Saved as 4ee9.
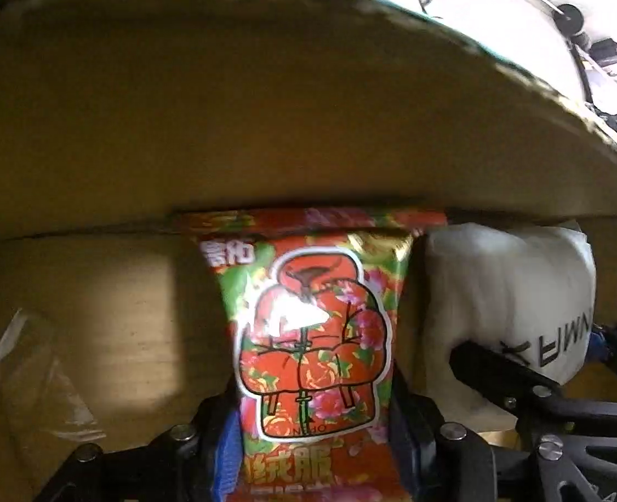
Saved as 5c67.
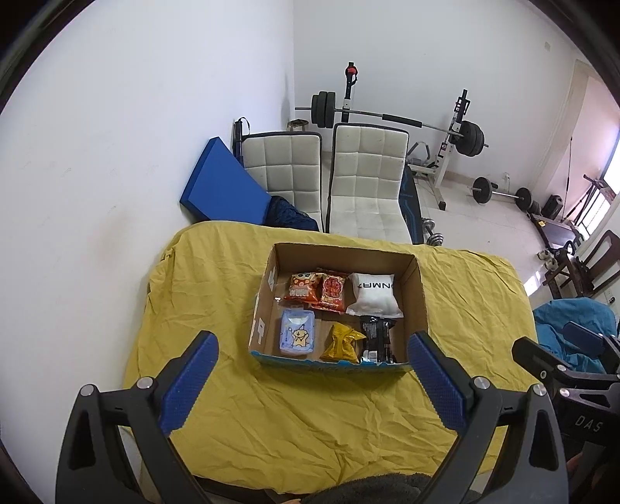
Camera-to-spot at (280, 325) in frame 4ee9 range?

Approximately 3.5 in.

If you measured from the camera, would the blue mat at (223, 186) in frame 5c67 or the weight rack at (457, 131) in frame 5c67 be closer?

The blue mat.

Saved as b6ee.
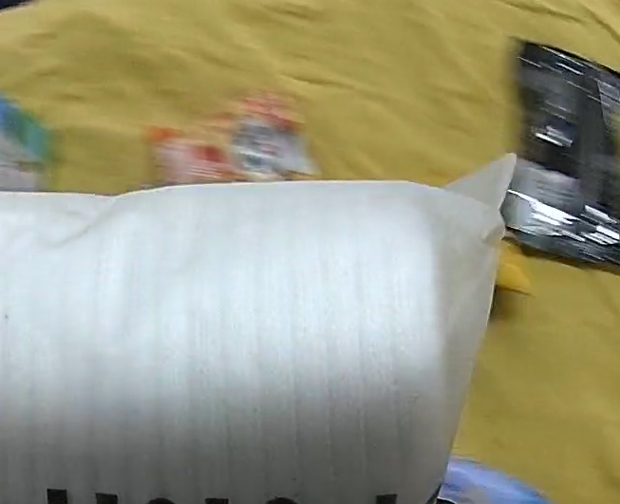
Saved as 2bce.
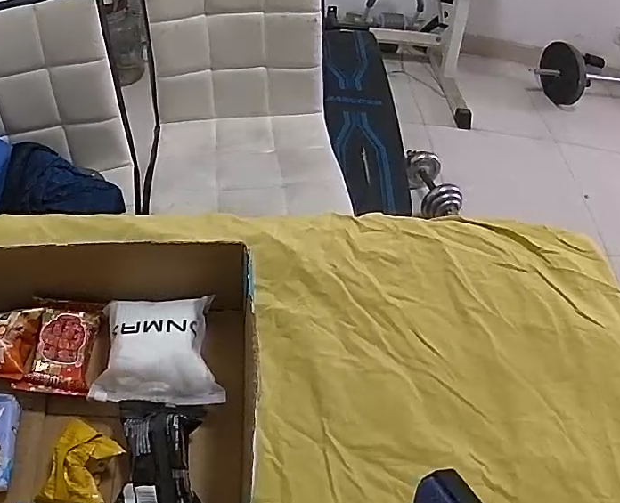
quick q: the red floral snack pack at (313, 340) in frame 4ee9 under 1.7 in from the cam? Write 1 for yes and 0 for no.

0

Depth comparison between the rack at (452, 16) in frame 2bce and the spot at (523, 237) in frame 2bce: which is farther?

The rack at (452, 16) in frame 2bce.

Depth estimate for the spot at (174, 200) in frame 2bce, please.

Approximately 43.0 in.

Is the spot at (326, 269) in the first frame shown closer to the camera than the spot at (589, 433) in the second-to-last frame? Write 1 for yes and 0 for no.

1

